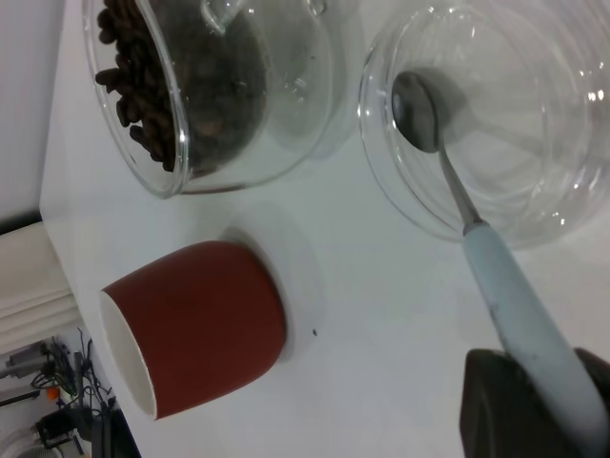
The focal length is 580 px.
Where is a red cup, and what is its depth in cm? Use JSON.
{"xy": [193, 322], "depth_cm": 31.4}
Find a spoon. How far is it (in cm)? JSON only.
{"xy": [530, 336], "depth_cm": 11.2}
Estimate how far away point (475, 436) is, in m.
0.118
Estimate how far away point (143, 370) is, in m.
0.357
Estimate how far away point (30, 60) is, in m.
0.575
